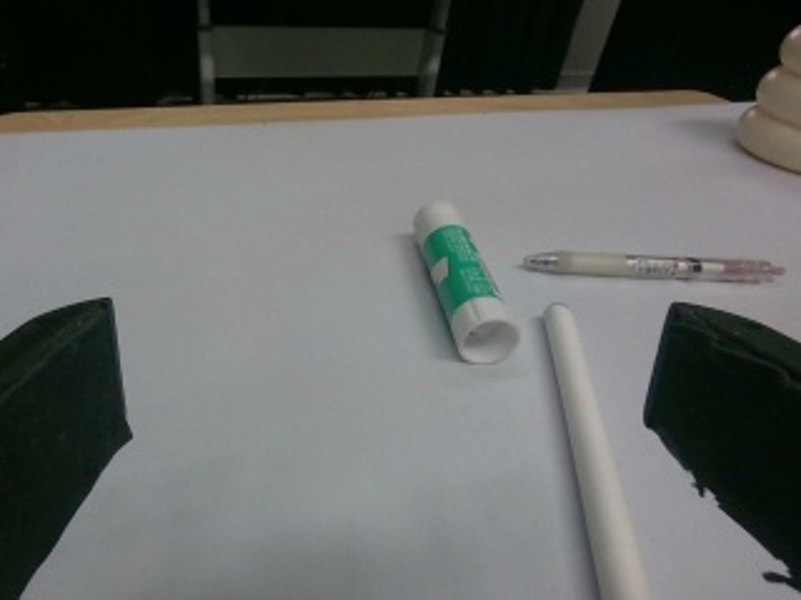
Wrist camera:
Prompt: If the glue stick @ 486,333 and the white stick @ 612,531 got mixed up and traded places, where would the glue stick @ 486,333 sit relative to the white stick @ 612,531 afterward, left or right?
[a] right
[b] left
Response: [a]

Prompt: Is the white stick @ 612,531 lost if only the left half of the frame is kept?
[a] no
[b] yes
Response: [b]

